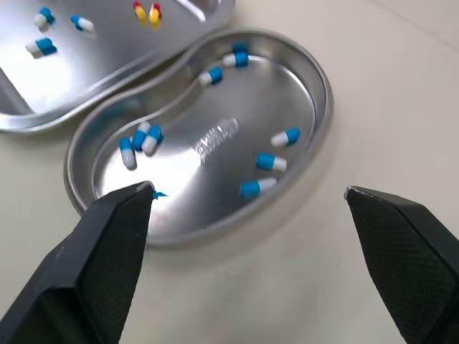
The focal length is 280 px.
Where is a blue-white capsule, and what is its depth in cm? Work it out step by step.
Position in the image: (153, 139)
Edges: (145, 154), (160, 126)
Size in pixels = √((160 − 145)² + (154 − 126)²) = 32 px
True size ≈ 2.1 cm
Distance from the camera = focal length × true size / size in pixels = 280 × 2.1 / 32 = 18.4 cm
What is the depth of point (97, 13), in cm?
25.4
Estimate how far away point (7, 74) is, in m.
0.22
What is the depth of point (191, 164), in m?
0.18
